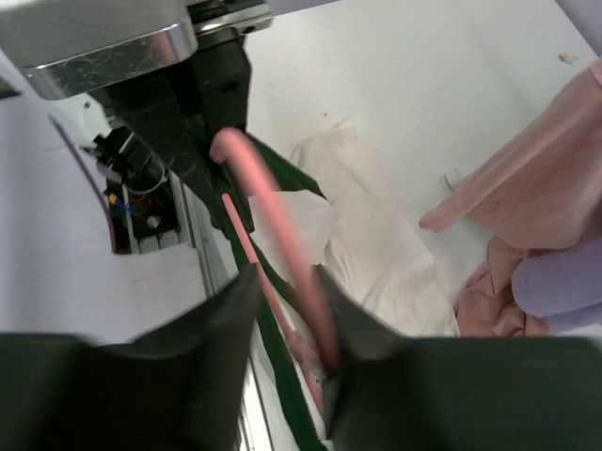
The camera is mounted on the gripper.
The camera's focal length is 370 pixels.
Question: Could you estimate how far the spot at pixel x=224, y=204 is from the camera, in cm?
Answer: 21.0 cm.

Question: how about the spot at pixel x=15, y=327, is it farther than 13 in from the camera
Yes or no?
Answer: Yes.

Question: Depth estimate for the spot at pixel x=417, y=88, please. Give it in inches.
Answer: 24.8 in.

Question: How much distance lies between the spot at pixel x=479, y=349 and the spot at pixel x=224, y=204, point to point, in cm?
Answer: 18.7 cm.

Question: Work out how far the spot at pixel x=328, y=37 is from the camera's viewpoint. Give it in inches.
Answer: 26.8 in.

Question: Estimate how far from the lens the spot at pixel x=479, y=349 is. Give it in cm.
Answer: 3.4 cm.

